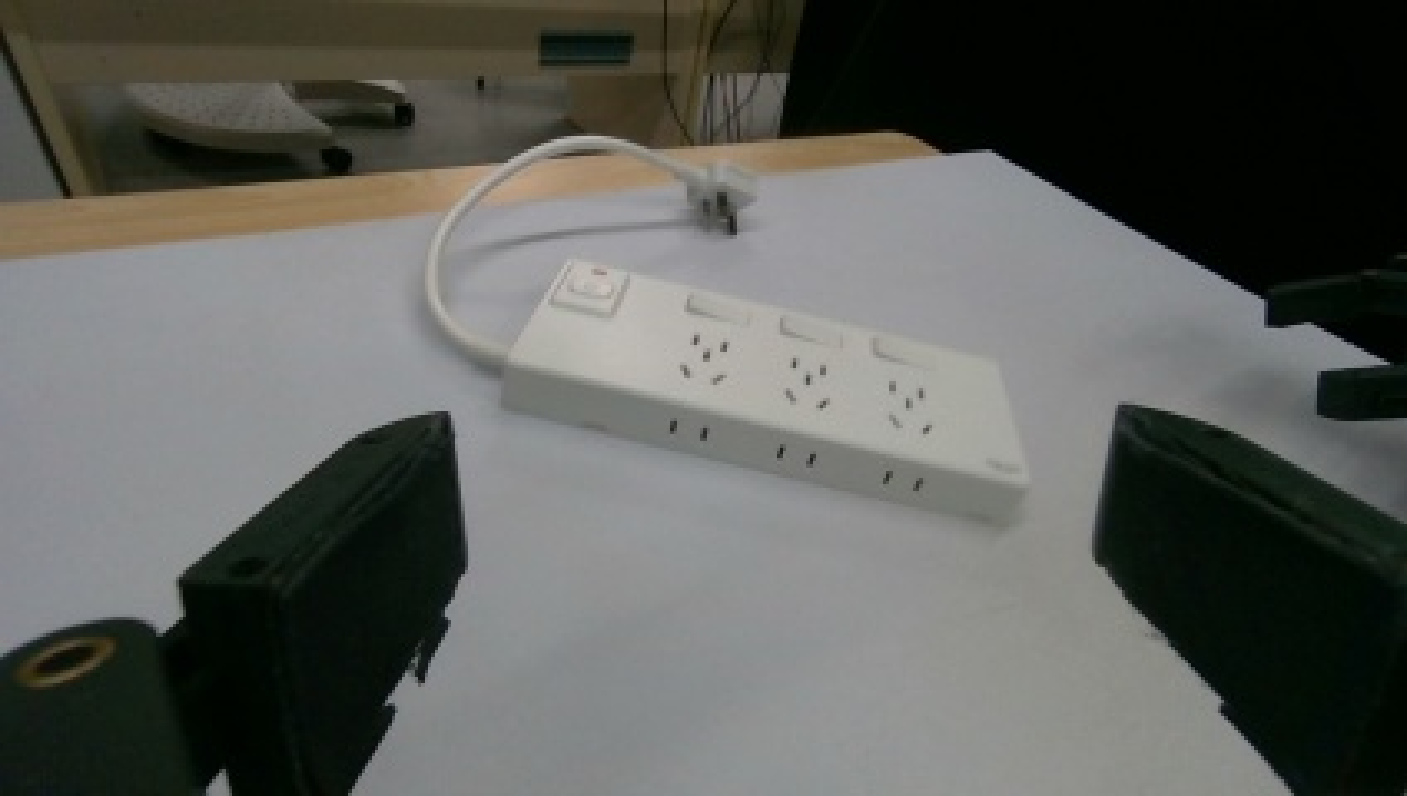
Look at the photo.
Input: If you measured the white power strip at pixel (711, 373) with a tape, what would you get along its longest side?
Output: 21.1 cm
